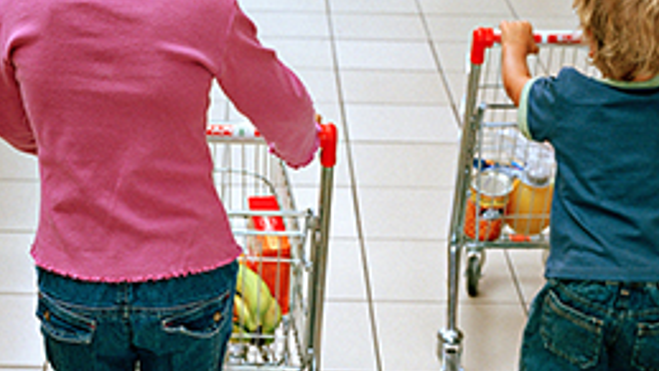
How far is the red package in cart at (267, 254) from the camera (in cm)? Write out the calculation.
Opposite edges: (270, 194), (283, 314)
True size ~ 26.1 cm
Size in pixels = sqrt((283 - 270)**2 + (314 - 194)**2) = 121 px
Focal length ~ 1330 px
Depth = focal length * true size / size in pixels = 1330 * 26.1 / 121 = 286.9 cm
